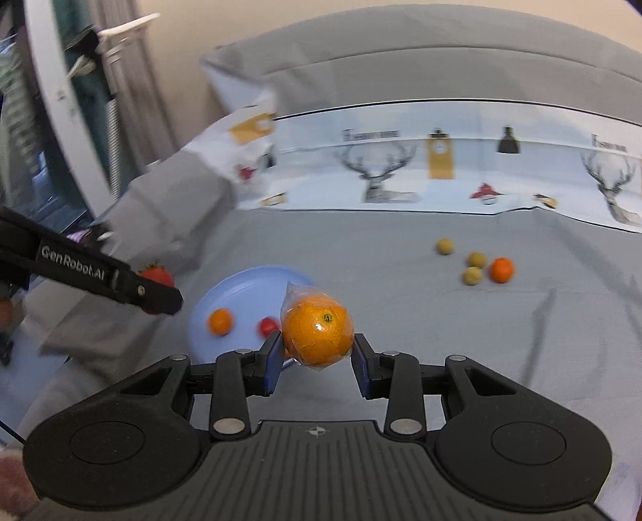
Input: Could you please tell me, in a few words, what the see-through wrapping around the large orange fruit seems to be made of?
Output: Clear thin plastic
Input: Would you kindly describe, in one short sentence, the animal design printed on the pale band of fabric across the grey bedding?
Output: The pale band is printed with grey deer heads that have branching antlers.
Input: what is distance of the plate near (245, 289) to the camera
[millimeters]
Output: 460
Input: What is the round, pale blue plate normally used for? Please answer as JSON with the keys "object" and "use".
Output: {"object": "plate", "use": "holding or serving food"}
